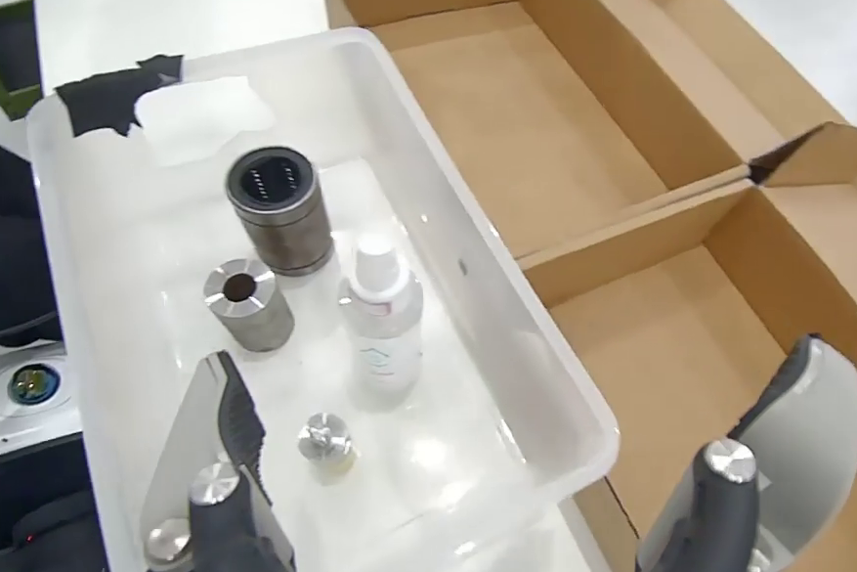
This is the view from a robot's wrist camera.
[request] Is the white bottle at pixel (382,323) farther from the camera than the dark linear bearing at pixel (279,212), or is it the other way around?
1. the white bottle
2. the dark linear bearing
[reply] 2. the dark linear bearing
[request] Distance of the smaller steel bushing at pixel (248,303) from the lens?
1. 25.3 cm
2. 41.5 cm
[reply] 1. 25.3 cm
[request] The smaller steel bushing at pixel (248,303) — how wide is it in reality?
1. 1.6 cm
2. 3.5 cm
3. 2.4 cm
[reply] 2. 3.5 cm
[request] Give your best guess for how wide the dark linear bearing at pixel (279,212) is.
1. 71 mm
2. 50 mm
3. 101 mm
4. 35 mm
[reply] 2. 50 mm
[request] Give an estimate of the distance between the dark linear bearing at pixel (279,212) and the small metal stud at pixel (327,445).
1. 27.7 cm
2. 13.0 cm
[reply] 2. 13.0 cm
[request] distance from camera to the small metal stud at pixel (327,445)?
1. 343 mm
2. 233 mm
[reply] 2. 233 mm
